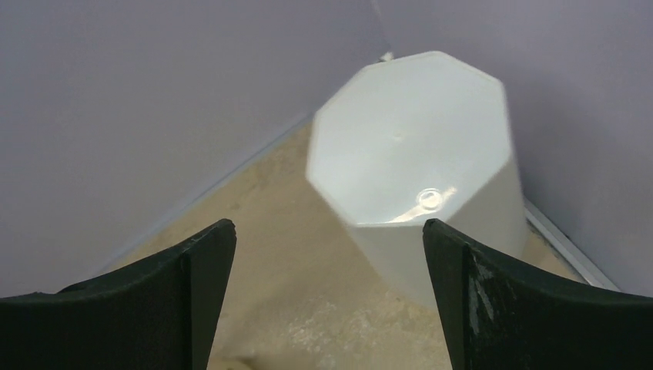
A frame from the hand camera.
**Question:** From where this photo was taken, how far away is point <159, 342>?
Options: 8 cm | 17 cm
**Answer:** 8 cm

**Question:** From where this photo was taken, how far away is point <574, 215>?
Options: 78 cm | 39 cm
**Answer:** 39 cm

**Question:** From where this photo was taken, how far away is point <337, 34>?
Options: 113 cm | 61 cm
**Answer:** 61 cm

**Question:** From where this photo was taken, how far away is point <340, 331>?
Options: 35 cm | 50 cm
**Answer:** 50 cm

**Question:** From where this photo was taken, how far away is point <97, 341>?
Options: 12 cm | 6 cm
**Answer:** 6 cm

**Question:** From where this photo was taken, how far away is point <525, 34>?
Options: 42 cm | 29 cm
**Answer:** 29 cm

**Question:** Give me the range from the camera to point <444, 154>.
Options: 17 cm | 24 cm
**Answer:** 24 cm

